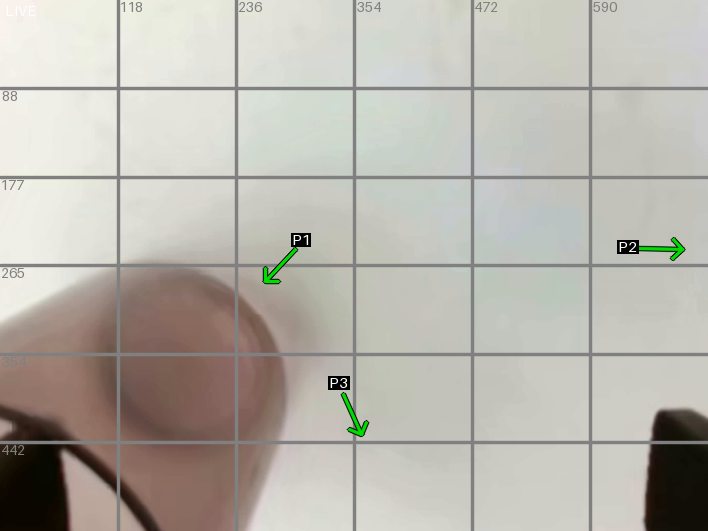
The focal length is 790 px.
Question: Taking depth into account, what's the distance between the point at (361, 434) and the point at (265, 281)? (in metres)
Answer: 0.047 meters.

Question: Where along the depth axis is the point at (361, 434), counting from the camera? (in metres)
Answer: 0.207 meters.

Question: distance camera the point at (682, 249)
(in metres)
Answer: 0.190 meters.

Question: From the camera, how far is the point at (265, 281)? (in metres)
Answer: 0.199 meters.

